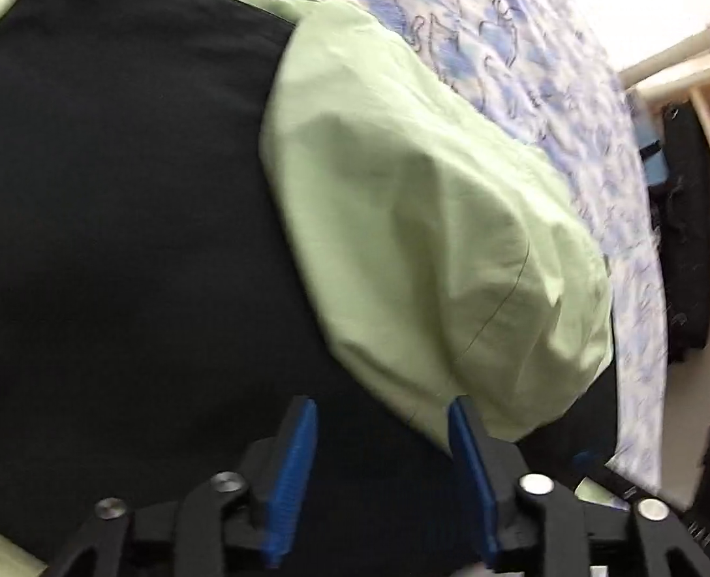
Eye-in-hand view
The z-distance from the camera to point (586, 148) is 0.484 m.
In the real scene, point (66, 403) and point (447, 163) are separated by 0.168 m, point to point.
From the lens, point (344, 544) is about 0.149 m away.
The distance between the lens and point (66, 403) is 0.099 m.
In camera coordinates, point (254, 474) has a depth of 0.079 m.
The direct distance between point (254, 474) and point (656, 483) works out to 0.781 m.
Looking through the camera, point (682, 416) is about 0.927 m away.
